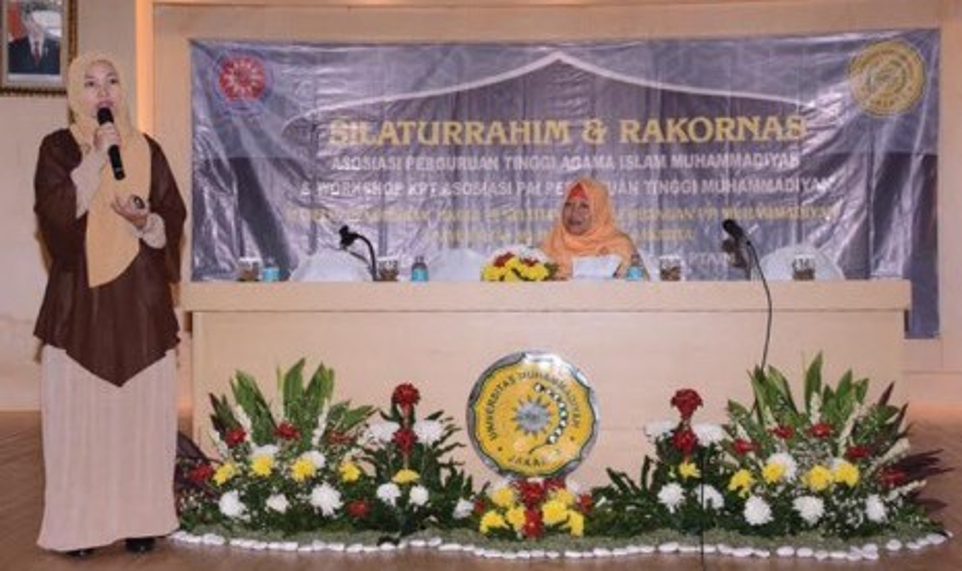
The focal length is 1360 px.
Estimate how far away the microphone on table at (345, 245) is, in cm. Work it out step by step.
Endpoints: (338, 230), (377, 268)
True size: about 21.6 cm
Apparent size = sqrt((377 - 338)^2 + (268 - 230)^2) = 54 px
Distance = focal length * true size / apparent size = 1360 * 21.6 / 54 = 544.0 cm
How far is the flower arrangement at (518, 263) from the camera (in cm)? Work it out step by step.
Endpoints: (482, 267), (556, 266)
True size: about 27.7 cm
Apparent size = sqrt((556 - 482)^2 + (267 - 266)^2) = 74 px
Distance = focal length * true size / apparent size = 1360 * 27.7 / 74 = 509.1 cm
